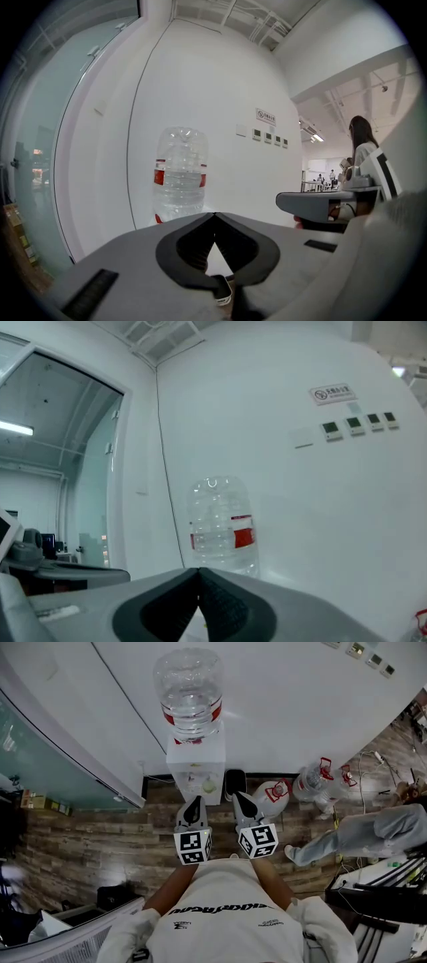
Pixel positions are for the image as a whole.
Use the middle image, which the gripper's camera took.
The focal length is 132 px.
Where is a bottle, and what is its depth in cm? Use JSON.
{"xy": [219, 523], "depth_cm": 42.7}
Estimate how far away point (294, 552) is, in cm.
48.6
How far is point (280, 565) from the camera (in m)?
0.510
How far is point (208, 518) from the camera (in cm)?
44.8
